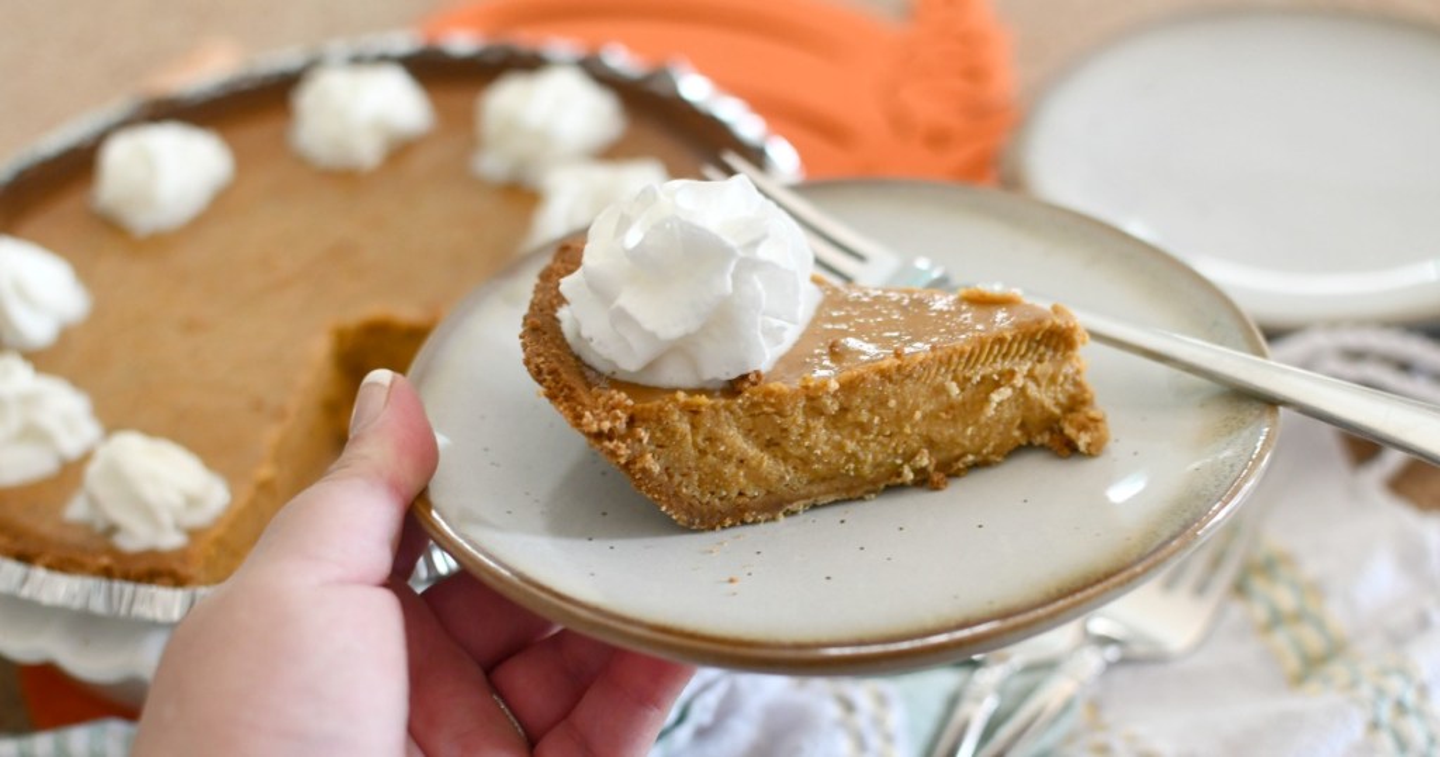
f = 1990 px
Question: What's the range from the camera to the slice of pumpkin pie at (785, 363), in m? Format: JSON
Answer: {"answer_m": 0.421}

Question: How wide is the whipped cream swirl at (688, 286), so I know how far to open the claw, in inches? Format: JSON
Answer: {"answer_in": 2.1}

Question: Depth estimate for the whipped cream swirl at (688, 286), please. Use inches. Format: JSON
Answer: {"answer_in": 16.3}

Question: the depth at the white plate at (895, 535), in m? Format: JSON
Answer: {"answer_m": 0.409}

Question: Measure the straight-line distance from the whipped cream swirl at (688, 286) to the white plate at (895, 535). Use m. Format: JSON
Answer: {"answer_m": 0.067}

